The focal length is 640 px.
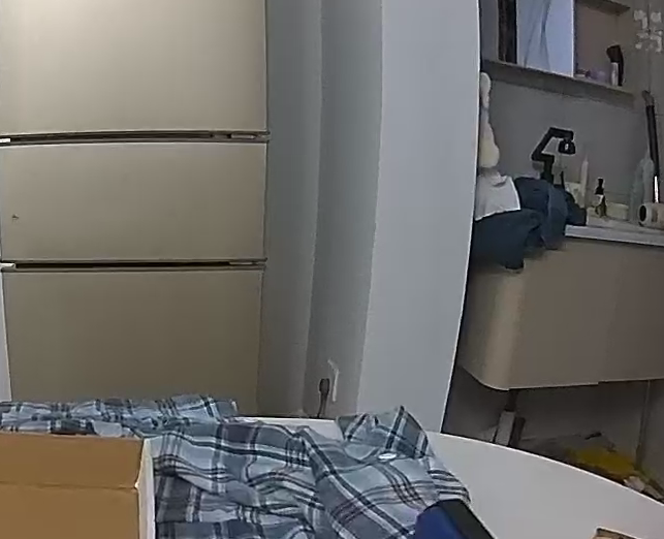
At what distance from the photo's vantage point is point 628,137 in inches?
79.08

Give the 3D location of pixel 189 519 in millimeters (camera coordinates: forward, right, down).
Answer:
(380, -86, 162)

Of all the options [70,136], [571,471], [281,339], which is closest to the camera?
[571,471]

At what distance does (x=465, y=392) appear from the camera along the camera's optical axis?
1.968 meters

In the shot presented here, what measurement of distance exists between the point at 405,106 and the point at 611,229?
65.6cm

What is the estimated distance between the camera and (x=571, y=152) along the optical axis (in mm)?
1736

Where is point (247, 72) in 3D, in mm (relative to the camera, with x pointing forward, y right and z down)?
(1158, -145, -372)

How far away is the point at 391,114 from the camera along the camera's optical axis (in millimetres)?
1338

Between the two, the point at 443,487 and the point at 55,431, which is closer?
the point at 443,487

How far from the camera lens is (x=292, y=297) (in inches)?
72.00

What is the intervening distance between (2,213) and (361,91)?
2.753 ft

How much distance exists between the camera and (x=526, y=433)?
2115mm

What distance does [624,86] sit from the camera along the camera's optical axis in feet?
6.444

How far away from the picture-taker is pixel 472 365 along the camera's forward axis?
1.599 m

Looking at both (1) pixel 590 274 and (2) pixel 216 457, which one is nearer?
(2) pixel 216 457

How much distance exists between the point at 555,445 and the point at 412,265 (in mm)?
1137

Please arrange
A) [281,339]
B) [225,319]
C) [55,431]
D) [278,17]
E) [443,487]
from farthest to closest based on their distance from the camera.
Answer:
[281,339] > [278,17] > [225,319] > [55,431] > [443,487]

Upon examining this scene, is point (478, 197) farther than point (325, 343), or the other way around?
point (325, 343)

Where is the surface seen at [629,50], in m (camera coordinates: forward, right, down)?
(1.952, 1.082, -0.747)

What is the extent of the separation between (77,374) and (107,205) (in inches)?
13.68

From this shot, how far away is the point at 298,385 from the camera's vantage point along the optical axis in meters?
1.893

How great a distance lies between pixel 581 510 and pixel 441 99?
1068 millimetres

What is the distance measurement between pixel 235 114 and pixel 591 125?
1331 millimetres
